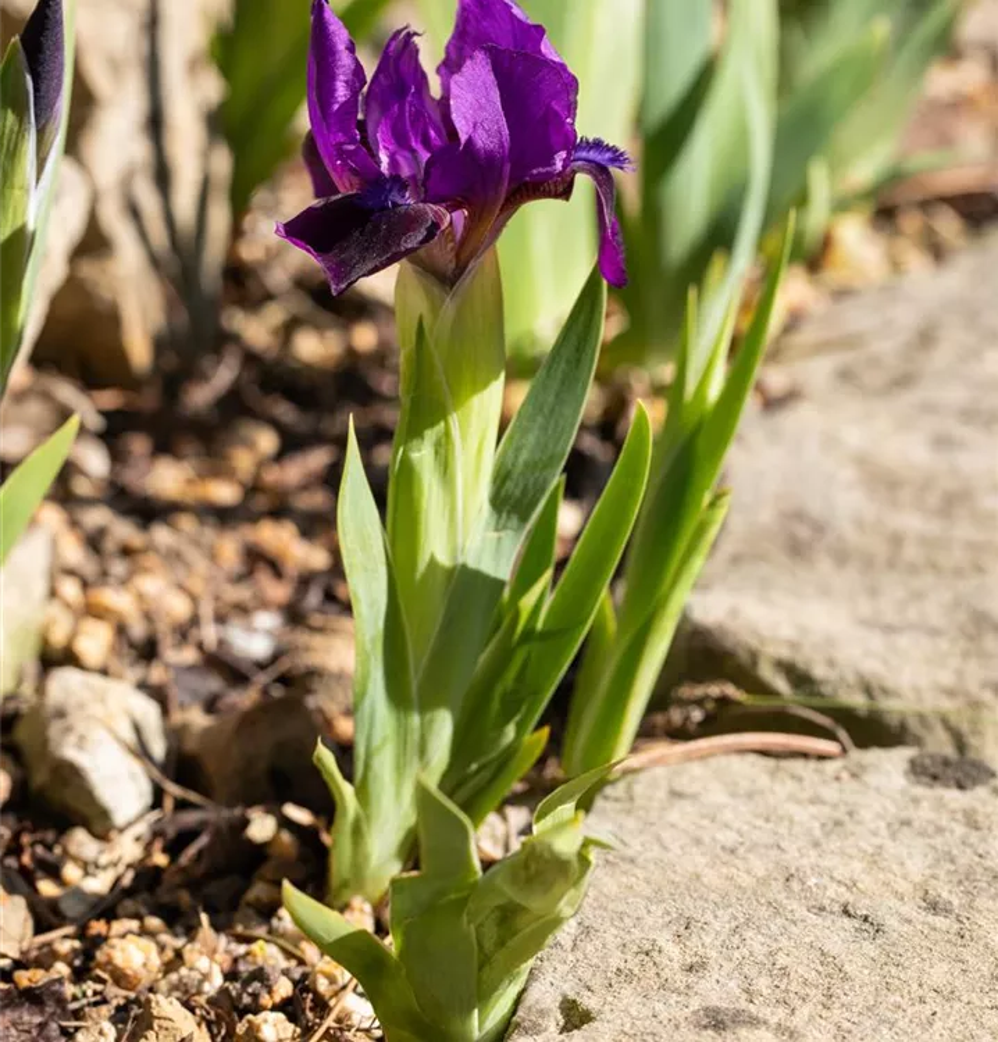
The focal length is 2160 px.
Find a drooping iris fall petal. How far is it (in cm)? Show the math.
Pixel: (362, 235)
Opposite edges: (282, 238), (446, 224)
Apparent size = sqrt((446 - 282)^2 + (238 - 224)^2) = 165 px
True size ≈ 3.3 cm
Depth = focal length * true size / apparent size = 2160 * 3.3 / 165 = 43.2 cm
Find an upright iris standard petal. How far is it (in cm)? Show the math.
Pixel: (474, 154)
Opposite edges: (469, 260), (480, 52)
Apparent size = sqrt((480 - 469)^2 + (260 - 52)^2) = 208 px
True size ≈ 4.3 cm
Depth = focal length * true size / apparent size = 2160 * 4.3 / 208 = 44.7 cm
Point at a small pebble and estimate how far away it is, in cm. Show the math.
Pixel: (129, 962)
Opposite edges: (96, 956), (161, 966)
Apparent size = sqrt((161 - 96)^2 + (966 - 956)^2) = 66 px
True size ≈ 1.6 cm
Depth = focal length * true size / apparent size = 2160 * 1.6 / 66 = 52.4 cm
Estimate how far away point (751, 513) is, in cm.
71.0
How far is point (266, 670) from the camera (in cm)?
65.2
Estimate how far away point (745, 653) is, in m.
0.61
